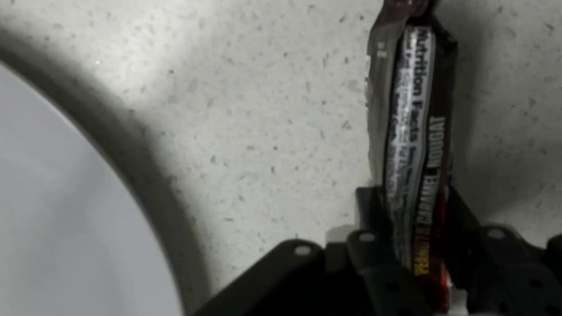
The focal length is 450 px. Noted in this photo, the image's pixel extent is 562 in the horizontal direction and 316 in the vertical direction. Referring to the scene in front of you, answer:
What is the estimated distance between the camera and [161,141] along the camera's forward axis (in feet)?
0.594

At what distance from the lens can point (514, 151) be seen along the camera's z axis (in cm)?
16.1

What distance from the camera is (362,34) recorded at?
0.157m

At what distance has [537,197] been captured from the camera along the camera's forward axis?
6.50 inches

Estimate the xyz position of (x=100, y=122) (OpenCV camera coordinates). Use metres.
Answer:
(-0.069, -0.014, 0.182)

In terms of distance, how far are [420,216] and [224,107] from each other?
0.271ft

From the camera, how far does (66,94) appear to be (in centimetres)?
18.1

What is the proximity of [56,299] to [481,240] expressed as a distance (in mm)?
183

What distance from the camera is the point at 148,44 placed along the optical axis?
0.558 ft

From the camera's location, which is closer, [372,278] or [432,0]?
[372,278]

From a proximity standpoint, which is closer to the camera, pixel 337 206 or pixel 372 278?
pixel 372 278

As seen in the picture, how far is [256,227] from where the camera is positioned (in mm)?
187

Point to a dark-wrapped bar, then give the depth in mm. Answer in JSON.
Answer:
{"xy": [412, 118], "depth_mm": 132}

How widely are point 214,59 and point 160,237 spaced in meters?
0.079

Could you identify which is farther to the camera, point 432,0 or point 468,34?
point 468,34

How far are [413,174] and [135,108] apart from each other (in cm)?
10.8

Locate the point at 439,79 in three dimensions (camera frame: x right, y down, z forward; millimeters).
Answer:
(47, -23, 130)

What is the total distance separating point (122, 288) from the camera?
199 mm
